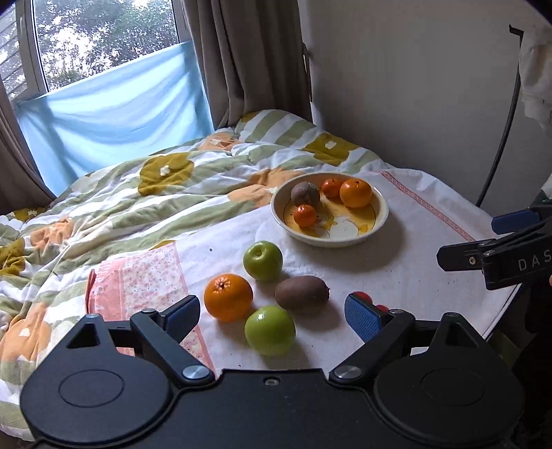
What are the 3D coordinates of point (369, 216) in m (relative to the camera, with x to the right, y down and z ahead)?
(0.167, -0.040, 0.420)

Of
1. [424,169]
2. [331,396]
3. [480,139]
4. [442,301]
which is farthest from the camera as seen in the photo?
[424,169]

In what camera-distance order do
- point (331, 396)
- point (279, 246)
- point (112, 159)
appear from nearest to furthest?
1. point (331, 396)
2. point (279, 246)
3. point (112, 159)

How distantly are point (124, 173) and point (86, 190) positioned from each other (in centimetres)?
25.1

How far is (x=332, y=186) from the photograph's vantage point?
1.488ft

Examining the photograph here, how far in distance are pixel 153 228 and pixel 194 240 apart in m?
0.426

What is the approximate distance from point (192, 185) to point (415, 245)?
2.509 feet

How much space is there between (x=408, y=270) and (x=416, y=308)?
0.217 feet

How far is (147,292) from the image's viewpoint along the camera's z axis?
1.180 ft

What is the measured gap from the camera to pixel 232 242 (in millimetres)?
421

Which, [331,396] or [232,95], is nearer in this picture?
[331,396]

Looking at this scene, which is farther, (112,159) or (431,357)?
(112,159)

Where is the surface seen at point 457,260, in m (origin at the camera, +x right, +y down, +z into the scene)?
(0.129, 0.015, 0.144)

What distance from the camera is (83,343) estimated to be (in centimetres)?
7.5

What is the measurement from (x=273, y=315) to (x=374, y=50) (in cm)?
115.6

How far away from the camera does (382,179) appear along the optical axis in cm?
50.9

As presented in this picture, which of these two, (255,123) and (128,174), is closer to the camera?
(128,174)

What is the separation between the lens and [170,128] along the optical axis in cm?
136.8

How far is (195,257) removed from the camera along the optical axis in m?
0.405

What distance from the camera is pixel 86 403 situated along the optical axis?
0.128ft

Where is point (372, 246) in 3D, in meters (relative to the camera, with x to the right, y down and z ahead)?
(0.157, 0.010, 0.381)

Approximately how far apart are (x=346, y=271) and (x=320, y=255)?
0.047 m

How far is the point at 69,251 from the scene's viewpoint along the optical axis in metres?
0.712
